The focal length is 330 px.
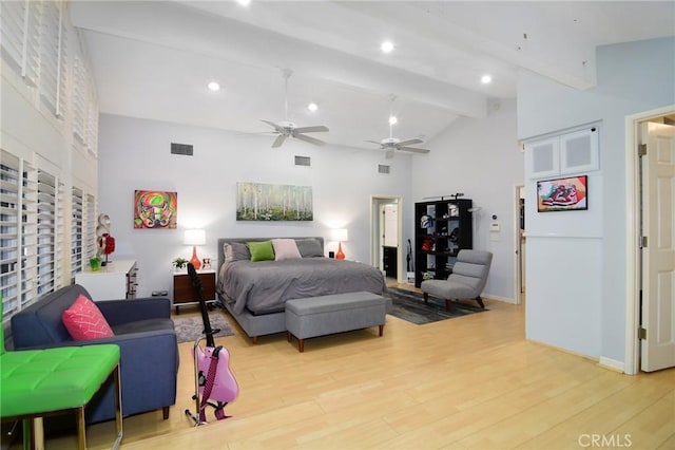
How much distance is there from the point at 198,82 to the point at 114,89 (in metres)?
1.16

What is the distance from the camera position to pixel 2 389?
4.16 feet

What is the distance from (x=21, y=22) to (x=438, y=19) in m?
2.52

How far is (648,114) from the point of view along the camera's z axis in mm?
2691

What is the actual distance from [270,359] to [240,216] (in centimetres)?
335

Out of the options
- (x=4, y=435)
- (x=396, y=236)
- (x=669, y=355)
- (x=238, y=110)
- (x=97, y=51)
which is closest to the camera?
(x=4, y=435)

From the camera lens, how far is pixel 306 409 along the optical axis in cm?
219

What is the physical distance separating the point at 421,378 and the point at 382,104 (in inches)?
181

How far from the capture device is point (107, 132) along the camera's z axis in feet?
17.1

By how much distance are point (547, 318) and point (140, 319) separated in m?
4.04

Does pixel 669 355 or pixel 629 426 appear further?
pixel 669 355

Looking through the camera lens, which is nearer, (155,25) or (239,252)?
(155,25)

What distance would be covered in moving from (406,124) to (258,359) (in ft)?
17.1

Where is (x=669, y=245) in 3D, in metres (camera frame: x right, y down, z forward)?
(2.96, 0.18, 2.92)

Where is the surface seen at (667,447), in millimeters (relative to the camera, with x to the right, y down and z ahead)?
(1860, 1253, 1847)

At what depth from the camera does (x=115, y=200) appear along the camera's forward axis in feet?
17.1

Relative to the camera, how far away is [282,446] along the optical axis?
1.81 meters

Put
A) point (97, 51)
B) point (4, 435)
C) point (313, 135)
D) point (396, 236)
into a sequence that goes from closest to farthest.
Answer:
1. point (4, 435)
2. point (97, 51)
3. point (313, 135)
4. point (396, 236)

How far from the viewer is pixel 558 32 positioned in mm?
2715

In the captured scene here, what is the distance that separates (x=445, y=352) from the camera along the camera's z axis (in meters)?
3.49

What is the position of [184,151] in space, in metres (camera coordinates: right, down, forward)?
(-2.67, -1.28, 5.70)

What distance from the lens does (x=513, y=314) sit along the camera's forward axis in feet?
16.6

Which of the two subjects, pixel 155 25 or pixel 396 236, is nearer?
pixel 155 25
